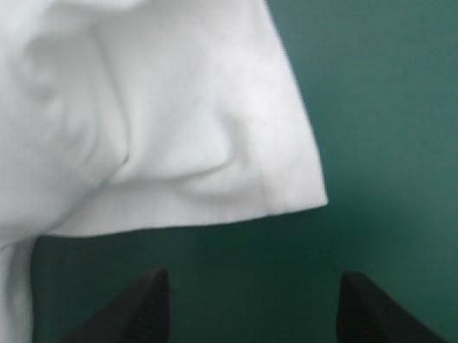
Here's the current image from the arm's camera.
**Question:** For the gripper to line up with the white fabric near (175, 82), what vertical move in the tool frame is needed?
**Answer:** up by 2.2 in

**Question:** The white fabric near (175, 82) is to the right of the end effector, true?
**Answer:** no

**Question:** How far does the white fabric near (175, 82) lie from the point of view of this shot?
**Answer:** 5.7 in

